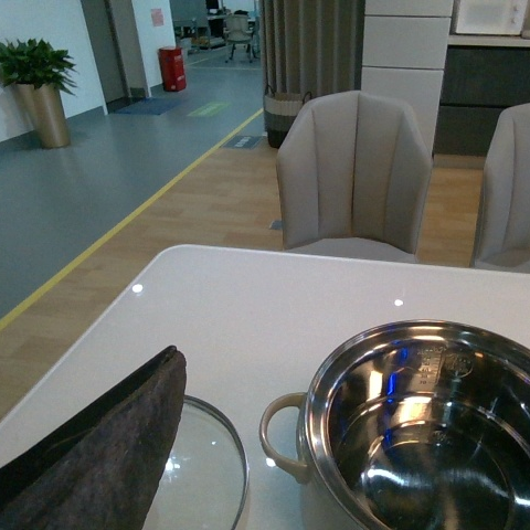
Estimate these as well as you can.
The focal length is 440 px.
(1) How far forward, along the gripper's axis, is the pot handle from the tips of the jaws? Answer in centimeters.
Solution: 13.9 cm
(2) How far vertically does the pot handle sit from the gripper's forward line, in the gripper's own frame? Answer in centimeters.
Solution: 23.0 cm down
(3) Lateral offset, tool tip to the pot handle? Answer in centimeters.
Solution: 2.9 cm left
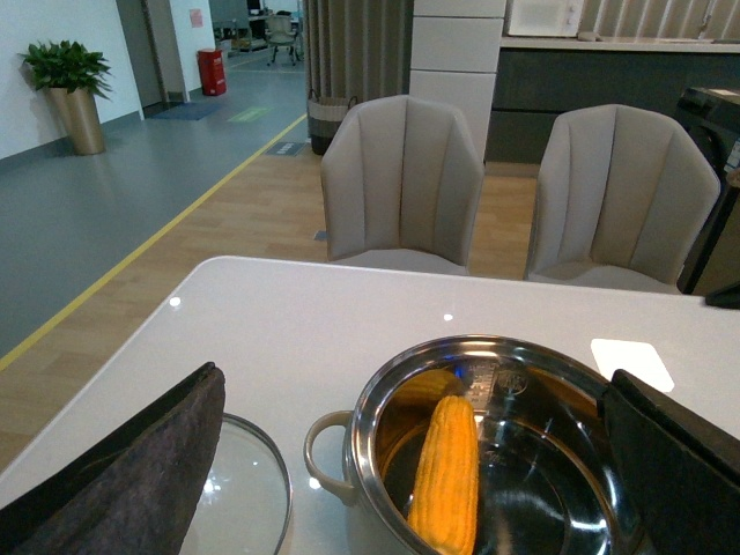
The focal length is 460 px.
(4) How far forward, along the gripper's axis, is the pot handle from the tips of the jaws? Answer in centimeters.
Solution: 14.0 cm
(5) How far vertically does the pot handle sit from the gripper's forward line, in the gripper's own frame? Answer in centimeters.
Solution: 22.7 cm down
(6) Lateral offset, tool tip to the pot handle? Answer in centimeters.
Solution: 3.3 cm left
